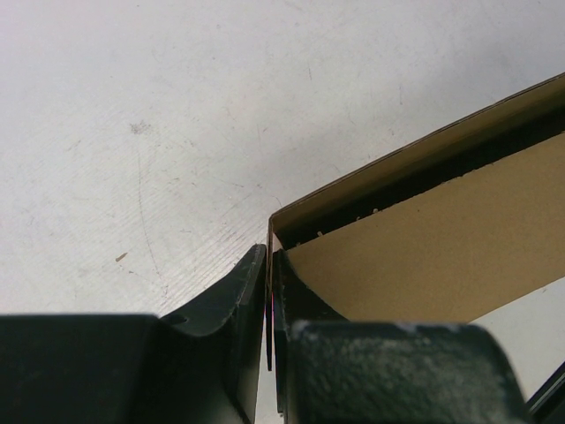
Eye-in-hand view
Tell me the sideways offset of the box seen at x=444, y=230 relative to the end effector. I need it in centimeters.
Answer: Right: 7.2cm.
